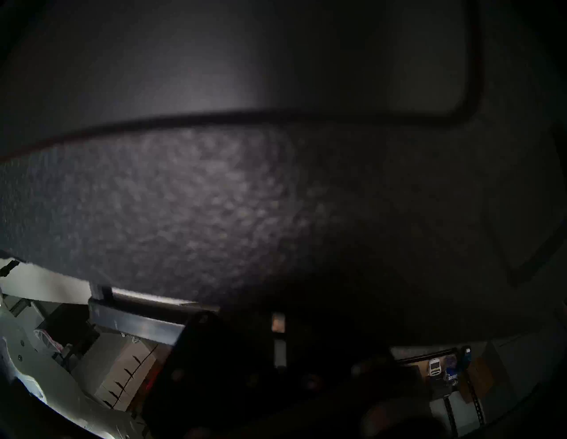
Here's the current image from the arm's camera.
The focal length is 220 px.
### So how far away from us is the spot at pixel (467, 375) in this picture?
1.35 meters

### how far away is the spot at pixel (111, 385) from the camera in this shot
1.46 meters

### Give me the range from the camera to the spot at pixel (161, 356).
1.96 meters

### Please report the distance between the lens and the spot at pixel (132, 354).
1.79 meters

### Please report the distance between the lens and the spot at pixel (125, 358).
1.71 meters

